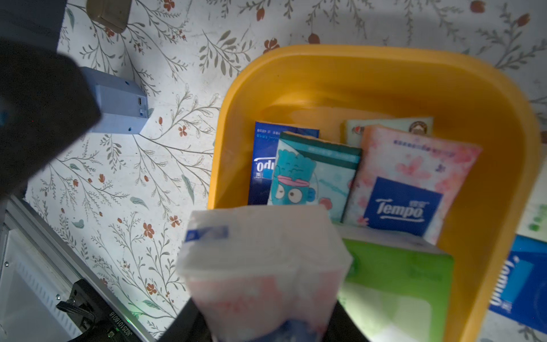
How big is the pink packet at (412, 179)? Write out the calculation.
Physical span ≈ 5.0 cm
Opposite edges: (401, 230), (423, 135)
Span in the image = √((423 − 401)² + (230 − 135)²) = 98 px
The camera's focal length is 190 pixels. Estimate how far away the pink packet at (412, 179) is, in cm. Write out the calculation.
Depth = focal length × physical span / span in the image = 190 × 5.0 / 98 = 9.7 cm
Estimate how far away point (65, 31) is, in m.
0.251
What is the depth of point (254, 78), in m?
0.119
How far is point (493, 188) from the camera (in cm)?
9.4
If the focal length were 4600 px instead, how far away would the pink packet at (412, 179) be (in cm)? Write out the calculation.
Depth = focal length × physical span / span in the image = 4600 × 5.0 / 98 = 234.7 cm
